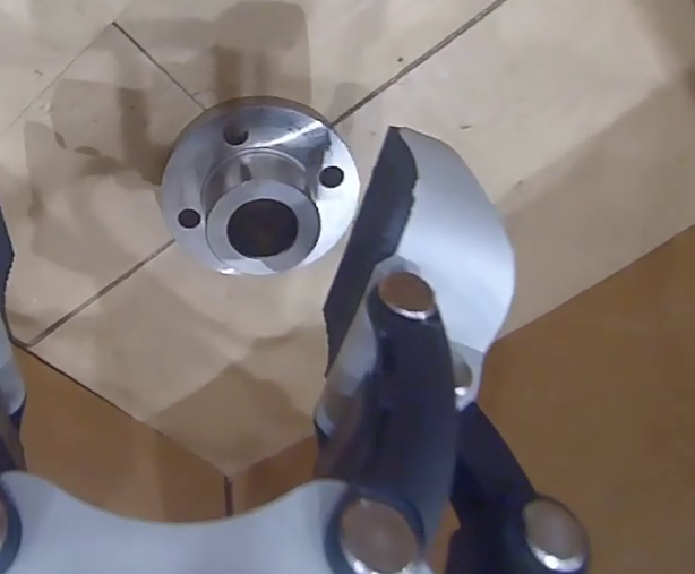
the small metal flange located at (257,200) depth (from camera): 0.13 metres
distance from camera to point (279,152): 0.14 metres
point (224,171)–point (483,114) distance: 0.07 metres
point (191,74) depth value: 0.13 metres
depth at point (92,290): 0.17 metres
point (483,114) camera distance: 0.16 metres
depth reading for point (224,171): 0.14 metres
